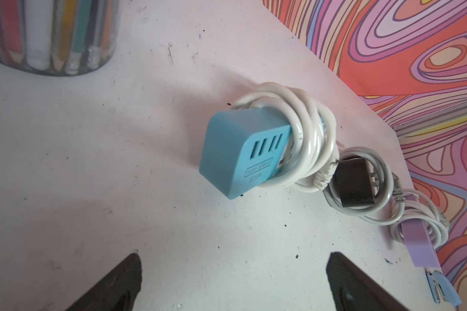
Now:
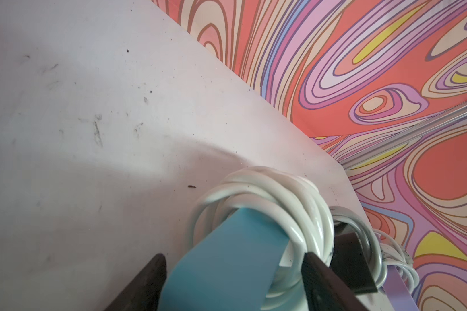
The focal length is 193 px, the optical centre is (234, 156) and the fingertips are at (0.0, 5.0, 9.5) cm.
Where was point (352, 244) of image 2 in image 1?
[358, 165]
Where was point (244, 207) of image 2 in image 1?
[263, 106]
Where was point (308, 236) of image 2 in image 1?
[305, 126]
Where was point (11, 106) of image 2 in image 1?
[126, 31]
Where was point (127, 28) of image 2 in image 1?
out of view
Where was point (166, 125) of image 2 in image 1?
[214, 57]
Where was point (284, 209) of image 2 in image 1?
[290, 106]
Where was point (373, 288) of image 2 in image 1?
[370, 203]
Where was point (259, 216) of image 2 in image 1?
[272, 111]
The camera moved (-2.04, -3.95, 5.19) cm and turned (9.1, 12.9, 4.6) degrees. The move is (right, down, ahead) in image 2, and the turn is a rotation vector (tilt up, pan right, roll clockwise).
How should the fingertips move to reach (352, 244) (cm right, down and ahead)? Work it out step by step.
Same point in image 1: (358, 165)
Lens distortion: small, but non-square pixels can throw off triangulation
Depth ≈ 18.7 cm
Right of the camera ≈ 11.5 cm
Down from the camera ≈ 8.0 cm
Offset = (right, down, depth) − fingertips = (11.5, 8.0, 18.7) − (0.0, 5.0, 9.5) = (11.5, 3.0, 9.2) cm
Between the fingers? no
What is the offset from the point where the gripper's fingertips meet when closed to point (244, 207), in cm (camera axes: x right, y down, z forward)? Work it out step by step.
Same point in image 1: (263, 106)
Lens distortion: small, but non-square pixels can throw off triangulation
Depth ≈ 11.1 cm
Right of the camera = (x − centre x) × depth ÷ focal length = (244 − 234) × 11.1 ÷ 193 = 0.6 cm
Down from the camera = (y − centre y) × depth ÷ focal length = (207 − 156) × 11.1 ÷ 193 = 2.9 cm
Offset = (right, down, depth) − fingertips = (0.6, 2.9, 11.1) − (0.0, 5.0, 9.5) = (0.6, -2.1, 1.6) cm
Between the fingers? no
